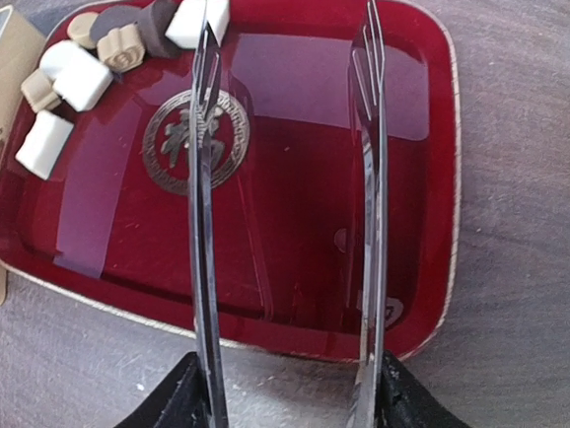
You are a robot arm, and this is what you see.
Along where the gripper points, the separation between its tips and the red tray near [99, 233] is 0.07 m.
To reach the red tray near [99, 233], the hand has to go left.
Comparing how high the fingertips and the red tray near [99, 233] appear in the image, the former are lower.
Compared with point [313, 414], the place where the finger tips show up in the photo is higher.
